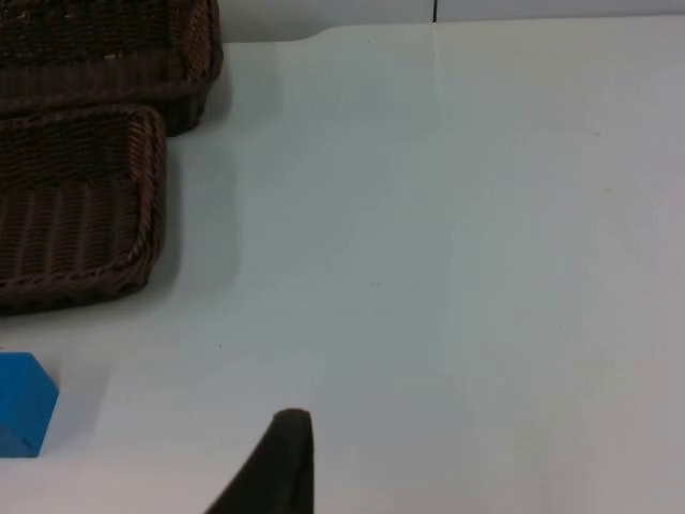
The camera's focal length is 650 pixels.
Give me the range from the camera to pixel (481, 454). Report lengths in centimeters.

around 40.4 centimetres

Between pixel (87, 454) and pixel (362, 86), how far is it (centimeters)?

around 42.8 centimetres

distance from camera to pixel (483, 418) (centimeters)?

around 41.9 centimetres

